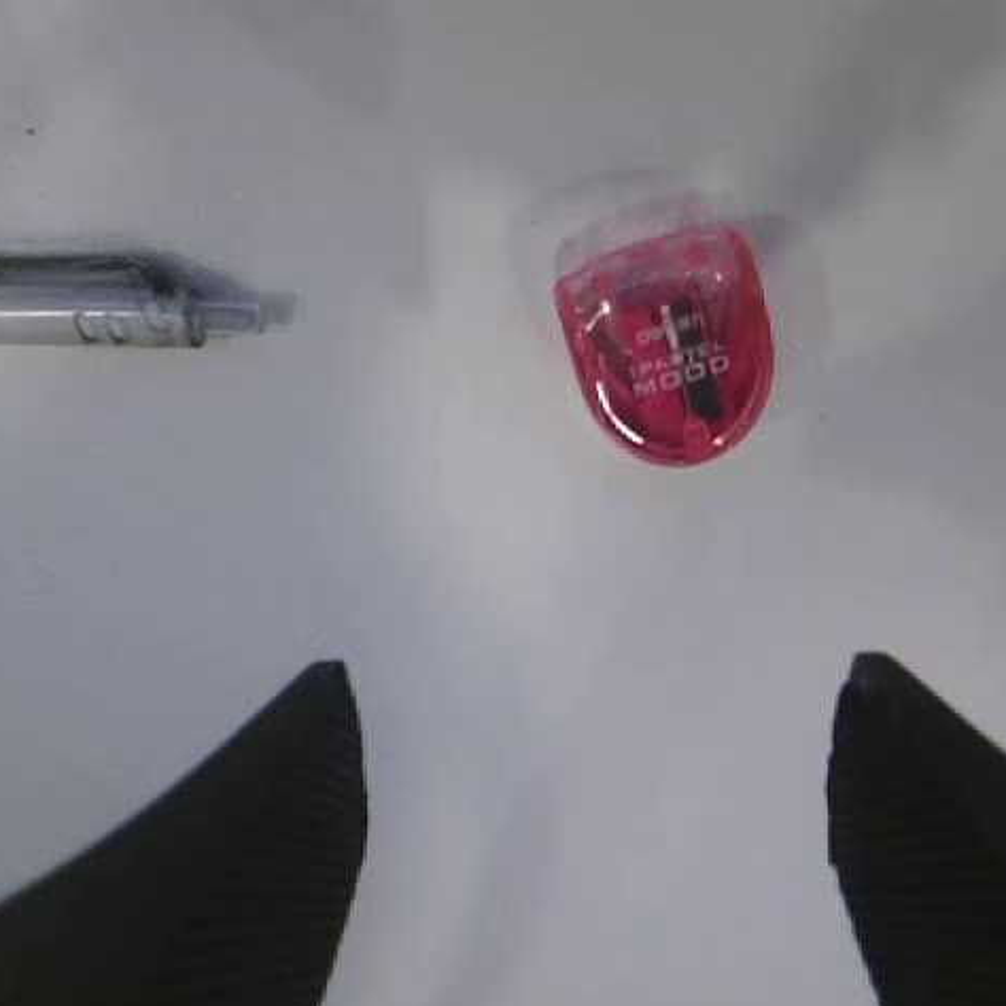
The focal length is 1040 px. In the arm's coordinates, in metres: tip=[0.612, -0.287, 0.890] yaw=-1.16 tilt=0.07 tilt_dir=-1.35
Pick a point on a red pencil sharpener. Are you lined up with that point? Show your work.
Red pencil sharpener: at (663, 317)
Going straight down, the gripper lands at: (551, 400)
Gap right in the picture ≈ 0.019 m
Gap up in the picture ≈ 0.021 m
Picture right, in the arm's axes = (cos(yaw), sin(yaw)) = (cos(-1.16), sin(-1.16)) = (0.399, -0.917)
Picture up, in the arm's axes = (-sin(yaw), cos(yaw)) = (0.917, 0.399)
Move = gap right × picture right + gap up × picture up = 0.019 × (0.399, -0.917) + 0.021 × (0.917, 0.399) = (0.027, -0.009) m
New position = tip + move = (0.612, -0.287) + (0.027, -0.009) = (0.639, -0.296) m
Length of the move = √(0.027² + (-0.009)²) = 0.028 m
Lined up (within 0.02 m)? 0.028 ≥ 0.02, so no
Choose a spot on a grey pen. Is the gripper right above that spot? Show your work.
Grey pen: at (62, 298)
Going straight down, the gripper lands at: (551, 400)
Gap right in the picture ≈ -0.085 m
Gap up in the picture ≈ 0.023 m
Picture right, in the arm's axes = (cos(yaw), sin(yaw)) = (cos(-1.16), sin(-1.16)) = (0.399, -0.917)
Picture up, in the arm's axes = (-sin(yaw), cos(yaw)) = (0.917, 0.399)
Move = gap right × picture right + gap up × picture up = -0.085 × (0.399, -0.917) + 0.023 × (0.917, 0.399) = (-0.013, 0.087) m
New position = tip + move = (0.612, -0.287) + (-0.013, 0.087) = (0.599, -0.200) m
Length of the move = √((-0.013)² + 0.087²) = 0.088 m
Lined up (within 0.02 m)? 0.088 ≥ 0.02, so no
